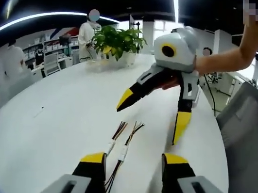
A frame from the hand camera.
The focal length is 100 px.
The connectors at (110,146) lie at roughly 18.2 cm from the camera.
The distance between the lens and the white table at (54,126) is 21.9 cm.
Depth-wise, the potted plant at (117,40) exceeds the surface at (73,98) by 23.3 cm.
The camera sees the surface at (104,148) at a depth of 17.9 cm.
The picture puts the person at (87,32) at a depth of 128.9 cm.
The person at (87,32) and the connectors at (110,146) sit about 170.0 cm from each other.
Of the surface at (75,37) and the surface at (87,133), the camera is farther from the surface at (75,37).
